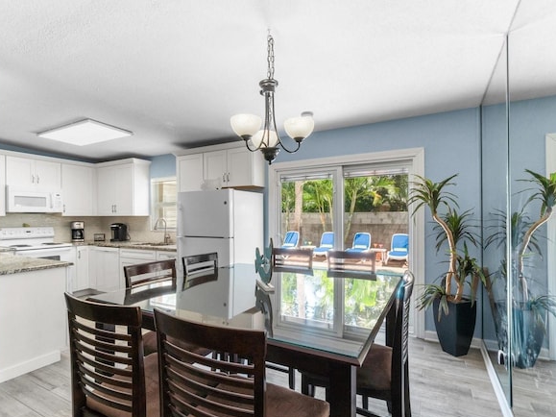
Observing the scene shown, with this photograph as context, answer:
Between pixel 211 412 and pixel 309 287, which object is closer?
pixel 211 412

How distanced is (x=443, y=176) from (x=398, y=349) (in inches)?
98.3

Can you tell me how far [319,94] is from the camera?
2.83m

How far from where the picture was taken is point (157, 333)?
103 centimetres

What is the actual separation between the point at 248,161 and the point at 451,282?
263 cm

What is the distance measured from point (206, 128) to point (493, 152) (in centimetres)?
289

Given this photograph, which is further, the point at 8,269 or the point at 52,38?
the point at 8,269

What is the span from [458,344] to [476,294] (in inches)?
20.7

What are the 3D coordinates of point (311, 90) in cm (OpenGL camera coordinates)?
(29, 101, -275)

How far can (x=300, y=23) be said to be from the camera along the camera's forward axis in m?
1.79

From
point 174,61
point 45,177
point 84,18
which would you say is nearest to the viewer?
point 84,18

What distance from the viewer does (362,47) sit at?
207 cm

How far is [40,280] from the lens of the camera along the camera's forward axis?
104 inches

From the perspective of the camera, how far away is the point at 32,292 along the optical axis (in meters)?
2.58

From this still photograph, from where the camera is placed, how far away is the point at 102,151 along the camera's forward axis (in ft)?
16.3

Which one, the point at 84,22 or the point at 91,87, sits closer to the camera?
the point at 84,22

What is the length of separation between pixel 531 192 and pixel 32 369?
3.73m

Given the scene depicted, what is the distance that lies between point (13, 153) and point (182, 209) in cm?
266

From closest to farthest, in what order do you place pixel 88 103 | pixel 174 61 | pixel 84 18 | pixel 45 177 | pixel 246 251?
pixel 84 18 < pixel 174 61 < pixel 88 103 < pixel 246 251 < pixel 45 177

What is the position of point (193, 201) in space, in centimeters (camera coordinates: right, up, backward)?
(-106, 9, -393)

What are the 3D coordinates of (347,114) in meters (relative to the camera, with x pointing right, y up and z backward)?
(0.72, 0.98, -3.35)

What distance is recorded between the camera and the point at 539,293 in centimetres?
165

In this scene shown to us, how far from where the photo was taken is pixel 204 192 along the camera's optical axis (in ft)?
12.6
